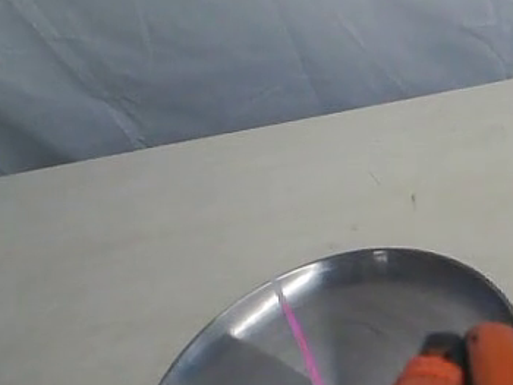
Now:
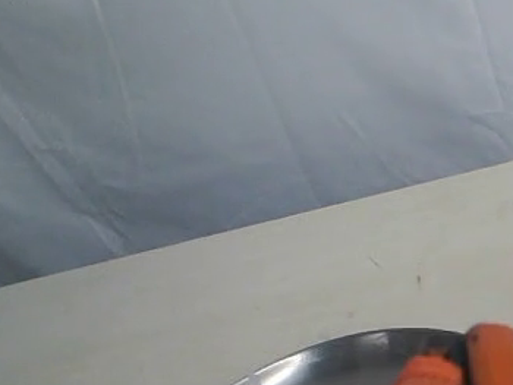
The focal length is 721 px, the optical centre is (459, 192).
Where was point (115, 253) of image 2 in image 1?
[128, 136]
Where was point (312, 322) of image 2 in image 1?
[321, 232]
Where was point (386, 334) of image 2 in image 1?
[385, 252]
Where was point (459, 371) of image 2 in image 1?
on the gripper
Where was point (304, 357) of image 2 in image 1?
[316, 267]
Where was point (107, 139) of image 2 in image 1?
[117, 32]
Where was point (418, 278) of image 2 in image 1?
[413, 197]
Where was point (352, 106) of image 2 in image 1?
[352, 12]
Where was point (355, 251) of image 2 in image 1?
[356, 163]
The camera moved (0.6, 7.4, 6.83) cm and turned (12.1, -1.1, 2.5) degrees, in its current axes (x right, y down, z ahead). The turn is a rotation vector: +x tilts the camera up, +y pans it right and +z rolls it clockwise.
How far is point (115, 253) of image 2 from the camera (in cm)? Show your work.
Same point in image 1: (128, 136)
Lens distortion: small
Corrected for the turn = (128, 136) rotated by (-12.1, 1.1, -2.5) degrees = (143, 303)
Shift in y = 303 - 253 = 50 px
Pixels from centre = 303 - 192 = 111 px
Depth = (focal length * move down - pixels from centre * move ahead) / shift = (721 * 7.4 - 111 * 6.83) / 50 = (5335.4 - 758.13) / 50 = 4577.27 / 50 = 91.5 cm
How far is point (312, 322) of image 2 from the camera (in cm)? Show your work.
Same point in image 1: (321, 232)
Lens distortion: small
Corrected for the turn = (321, 232) rotated by (-12.1, 1.1, -2.5) degrees = (336, 394)
Shift in y = 394 - 322 = 72 px
Pixels from centre = 394 - 192 = 202 px
Depth = (focal length * move down - pixels from centre * move ahead) / shift = (721 * 7.4 - 202 * 6.83) / 72 = (5335.4 - 1379.66) / 72 = 3955.74 / 72 = 54.9 cm
